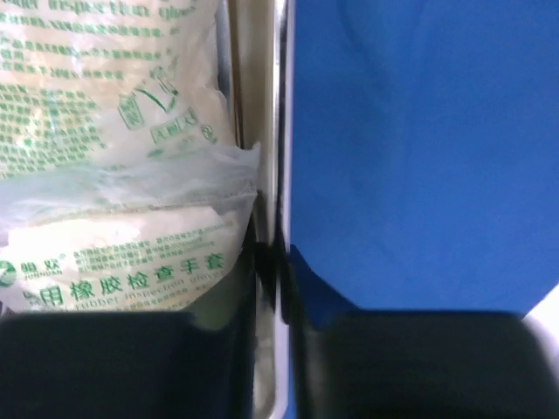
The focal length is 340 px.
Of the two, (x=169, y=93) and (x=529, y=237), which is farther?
(x=529, y=237)

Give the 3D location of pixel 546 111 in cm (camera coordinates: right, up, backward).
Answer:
(14.3, 5.1, -17.7)

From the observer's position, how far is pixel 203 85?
0.114 meters

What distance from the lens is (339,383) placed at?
0.043 metres

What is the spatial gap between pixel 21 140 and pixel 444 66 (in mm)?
160

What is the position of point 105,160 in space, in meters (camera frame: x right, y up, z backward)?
(-0.051, 0.014, -0.101)

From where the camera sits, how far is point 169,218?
4.33 inches

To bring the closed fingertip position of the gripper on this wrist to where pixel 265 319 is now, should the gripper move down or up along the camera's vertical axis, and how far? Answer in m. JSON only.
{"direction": "down", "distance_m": 0.023}

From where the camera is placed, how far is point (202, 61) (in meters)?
0.112

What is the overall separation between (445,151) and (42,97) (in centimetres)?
16.8

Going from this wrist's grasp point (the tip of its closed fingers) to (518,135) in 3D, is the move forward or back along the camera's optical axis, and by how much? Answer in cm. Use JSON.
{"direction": "forward", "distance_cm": 3.0}

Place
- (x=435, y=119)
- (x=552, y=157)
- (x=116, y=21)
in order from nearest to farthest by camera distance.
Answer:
(x=116, y=21) < (x=435, y=119) < (x=552, y=157)

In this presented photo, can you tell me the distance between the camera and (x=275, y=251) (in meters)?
0.128

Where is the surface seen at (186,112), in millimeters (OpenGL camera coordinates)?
(-29, 31, -110)

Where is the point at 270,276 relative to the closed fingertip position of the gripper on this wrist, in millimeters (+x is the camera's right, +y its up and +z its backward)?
(-1, -6, 20)

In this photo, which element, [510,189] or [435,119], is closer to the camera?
[435,119]

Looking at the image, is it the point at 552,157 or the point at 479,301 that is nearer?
the point at 552,157

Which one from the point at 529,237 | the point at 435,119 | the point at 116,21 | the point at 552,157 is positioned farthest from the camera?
the point at 529,237

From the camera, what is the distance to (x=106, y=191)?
10.5 centimetres

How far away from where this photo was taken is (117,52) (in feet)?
0.309

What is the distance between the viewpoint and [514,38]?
15.1 centimetres

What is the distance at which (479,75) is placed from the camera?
0.507 feet

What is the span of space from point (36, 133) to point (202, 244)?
5.8 centimetres

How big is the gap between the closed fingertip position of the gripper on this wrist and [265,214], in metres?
0.025

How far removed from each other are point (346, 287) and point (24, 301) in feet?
0.482

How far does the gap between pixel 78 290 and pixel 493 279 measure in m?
0.248

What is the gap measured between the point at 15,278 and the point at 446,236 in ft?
0.661
